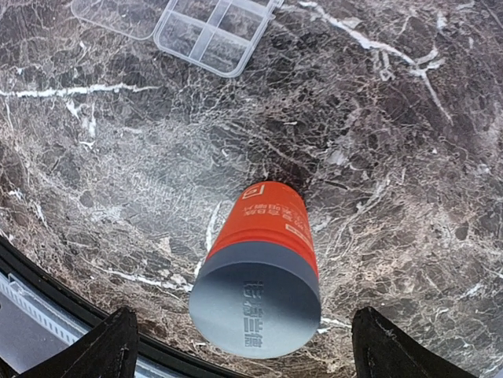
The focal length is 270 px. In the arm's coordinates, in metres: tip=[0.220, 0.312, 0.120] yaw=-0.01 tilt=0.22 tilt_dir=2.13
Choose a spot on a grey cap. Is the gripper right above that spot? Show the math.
Grey cap: pixel (254, 303)
Spot straight below the gripper: (245, 326)
Offset right in the image: about 0.003 m
Offset up in the image: about 0.012 m
Image right, in the arm's axes = (cos(yaw), sin(yaw)) = (cos(-0.01), sin(-0.01)) = (1.000, -0.010)
Image up, in the arm's axes = (-sin(yaw), cos(yaw)) = (0.010, 1.000)
Move = offset right * image right + offset up * image up = 0.003 * (1.000, -0.010) + 0.012 * (0.010, 1.000) = (0.003, 0.012) m
Target = tip + move = (0.220, 0.312) + (0.003, 0.012) = (0.223, 0.324) m
Length of the move = sqrt(0.003^2 + 0.012^2) = 0.012 m
Lined up (within 0.02 m)? 0.012 < 0.02, so yes
